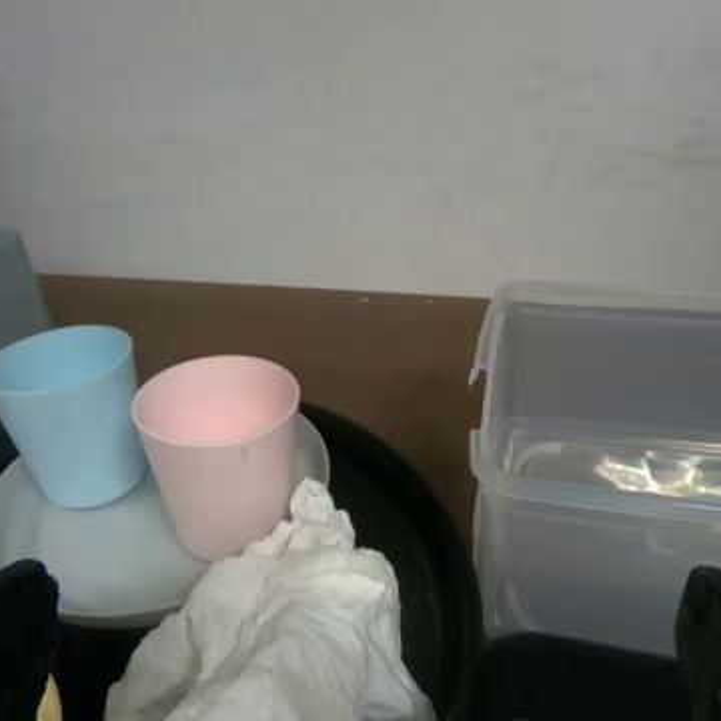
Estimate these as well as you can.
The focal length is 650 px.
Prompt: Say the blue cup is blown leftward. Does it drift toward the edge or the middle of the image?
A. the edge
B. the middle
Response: A.

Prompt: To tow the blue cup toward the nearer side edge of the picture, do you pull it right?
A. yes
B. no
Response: B.

